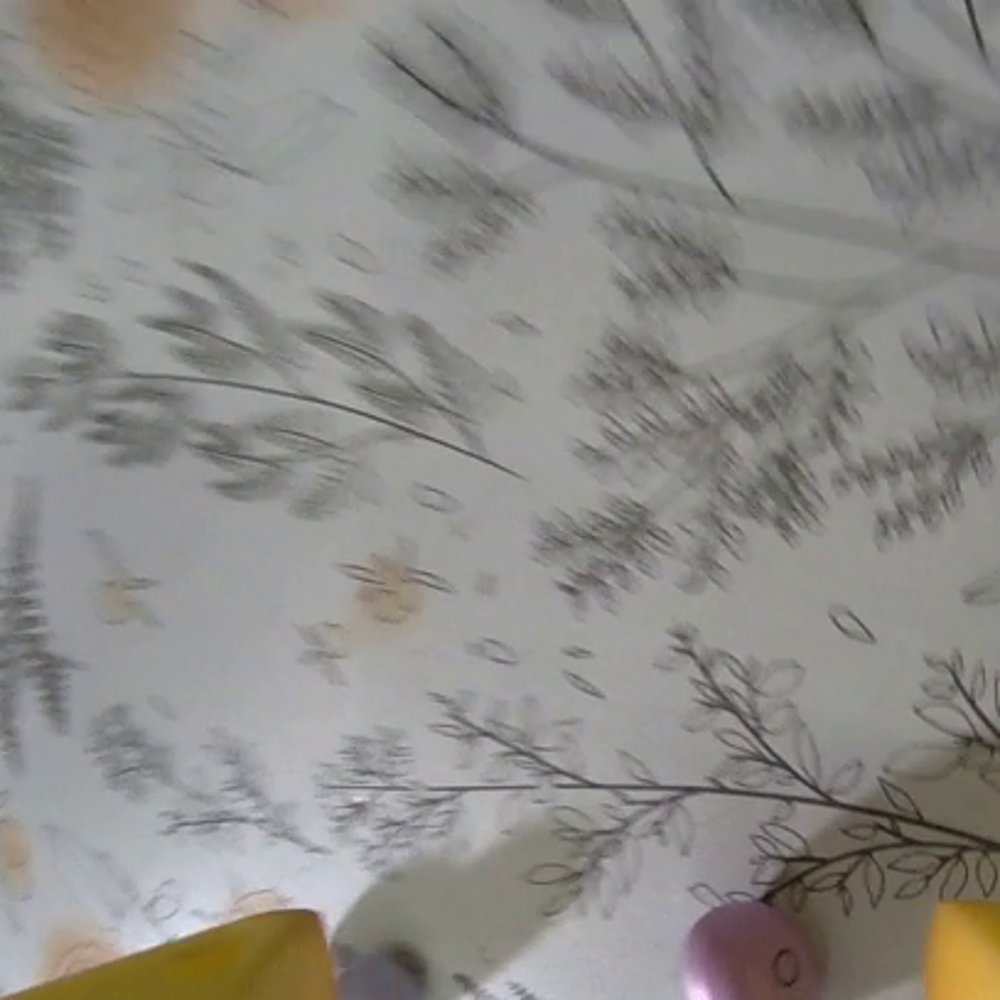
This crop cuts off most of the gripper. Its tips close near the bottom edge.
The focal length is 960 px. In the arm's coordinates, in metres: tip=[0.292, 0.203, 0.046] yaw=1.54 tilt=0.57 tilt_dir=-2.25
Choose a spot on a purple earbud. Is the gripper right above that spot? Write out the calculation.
Purple earbud: pixel (753, 988)
Spot straight below the gripper: (748, 838)
Gap right in the image ≈ 0.005 m
Gap up in the image ≈ -0.014 m
Image right, in the arm's axes = (cos(yaw), sin(yaw)) = (cos(1.54), sin(1.54)) = (0.031, 1.000)
Image up, in the arm's axes = (-sin(yaw), cos(yaw)) = (-1.000, 0.031)
Move = gap right · image right + gap up · image up = 0.005 · (0.031, 1.000) + (-0.014) · (-1.000, 0.031) = (0.014, 0.005) m
Target = tip + move = (0.292, 0.203) + (0.014, 0.005) = (0.306, 0.208) m
Distance to move = √(0.014² + 0.005²) = 0.015 m
Lined up (within 0.02 m)? 0.015 < 0.02, so yes
